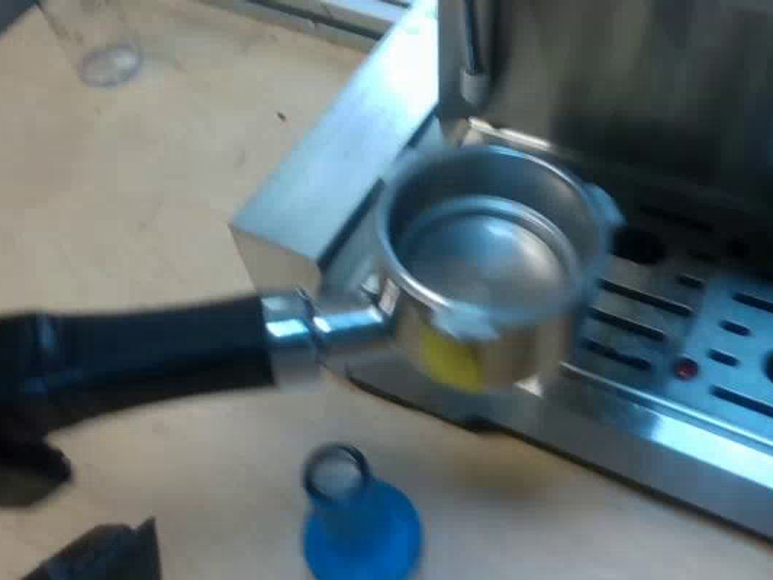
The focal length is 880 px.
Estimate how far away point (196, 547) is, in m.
0.385
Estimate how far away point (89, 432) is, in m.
0.421
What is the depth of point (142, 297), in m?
0.464
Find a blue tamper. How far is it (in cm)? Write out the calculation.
Pixel: (363, 522)
Edges: (308, 520), (418, 520)
Apparent size = 418 - 308 = 110 px
Physical size ≈ 4.6 cm
Depth = focal length · physical size / apparent size = 880 · 4.6 / 110 = 36.8 cm
